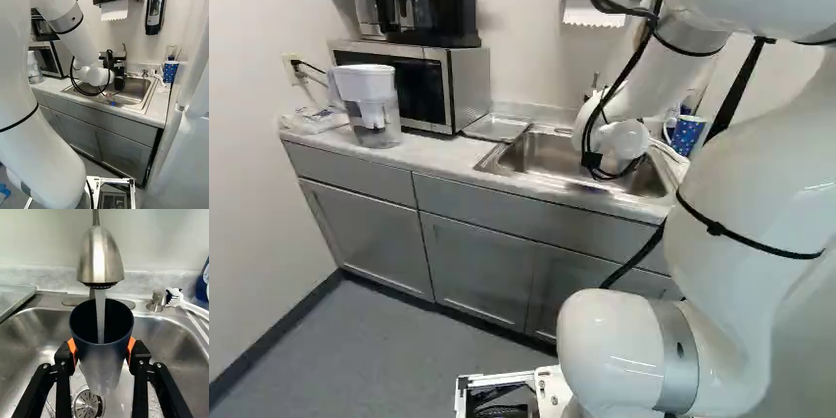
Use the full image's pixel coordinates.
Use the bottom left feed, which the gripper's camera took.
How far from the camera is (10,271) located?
41.5 cm

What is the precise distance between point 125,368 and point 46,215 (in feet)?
1.92

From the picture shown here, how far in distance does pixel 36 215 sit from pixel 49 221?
0.134ft

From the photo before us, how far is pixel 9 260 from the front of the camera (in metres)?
0.41

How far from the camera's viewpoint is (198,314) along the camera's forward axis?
31.3cm

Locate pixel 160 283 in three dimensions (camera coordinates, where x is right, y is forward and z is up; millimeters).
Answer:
(203, 387, 108)

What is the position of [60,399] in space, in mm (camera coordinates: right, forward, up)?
(-37, 82, -73)

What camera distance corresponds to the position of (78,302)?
366 mm

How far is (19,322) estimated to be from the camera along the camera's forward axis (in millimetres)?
329

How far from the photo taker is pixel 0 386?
0.28 meters

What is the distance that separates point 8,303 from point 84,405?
450mm

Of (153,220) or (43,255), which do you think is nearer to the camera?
(153,220)

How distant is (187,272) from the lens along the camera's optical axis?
36.6 cm

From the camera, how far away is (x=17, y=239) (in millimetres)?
365

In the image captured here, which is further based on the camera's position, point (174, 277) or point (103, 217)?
point (174, 277)

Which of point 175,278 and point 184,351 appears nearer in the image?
point 184,351

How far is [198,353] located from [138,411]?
10.22 inches

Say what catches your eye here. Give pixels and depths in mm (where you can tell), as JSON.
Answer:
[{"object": "sink basin", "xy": [193, 352], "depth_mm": 261}, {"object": "dark blue cup", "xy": [104, 362]}, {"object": "faucet", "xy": [99, 257], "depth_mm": 99}]
